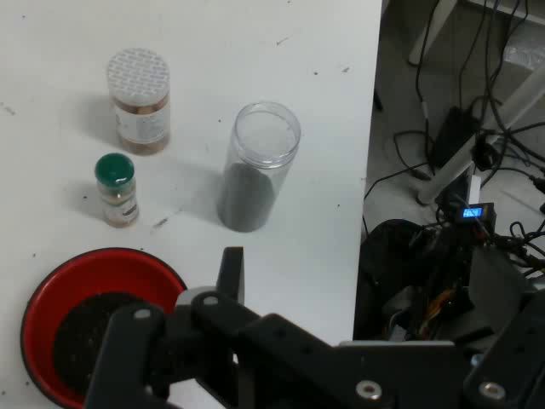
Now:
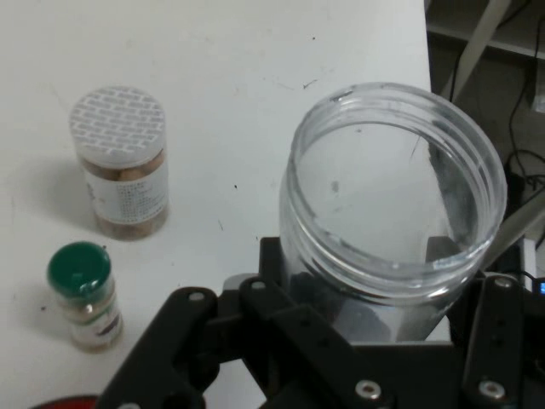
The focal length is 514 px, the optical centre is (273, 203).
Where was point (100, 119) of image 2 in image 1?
[126, 71]
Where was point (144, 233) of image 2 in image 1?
[153, 150]
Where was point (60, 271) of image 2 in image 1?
[103, 170]
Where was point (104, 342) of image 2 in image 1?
[126, 221]
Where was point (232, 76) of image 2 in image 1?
[221, 32]
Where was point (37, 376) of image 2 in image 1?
[83, 239]
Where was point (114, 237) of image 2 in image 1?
[132, 152]
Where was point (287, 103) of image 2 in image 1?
[263, 57]
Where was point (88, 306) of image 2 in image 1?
[118, 195]
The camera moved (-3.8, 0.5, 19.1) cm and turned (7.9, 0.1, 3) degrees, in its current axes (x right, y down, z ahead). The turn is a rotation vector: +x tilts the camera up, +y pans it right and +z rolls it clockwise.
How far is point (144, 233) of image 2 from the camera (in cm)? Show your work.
In image 1: (153, 150)
Lens distortion: small
Corrected for the turn = (153, 150) rotated by (-7.9, -0.1, -3) degrees = (152, 227)
Disparity in x = 152 - 144 = 8 px, too small to triangulate
Estimated depth: about 43.9 cm
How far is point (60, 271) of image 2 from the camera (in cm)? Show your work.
In image 1: (103, 170)
Lens distortion: small
Corrected for the turn = (103, 170) rotated by (-7.9, -0.1, -3) degrees = (102, 250)
Disparity in x = 102 - 60 = 42 px
Pixels from centre = 102 - 273 = -171 px
Depth = (focal length * move right - pixels from centre * move ahead) / disparity = (514 * (-3.8) - (-171) * 19.1) / 42 = (-1953.2 - (-3266.1)) / 42 = 1312.9 / 42 = 31.3 cm
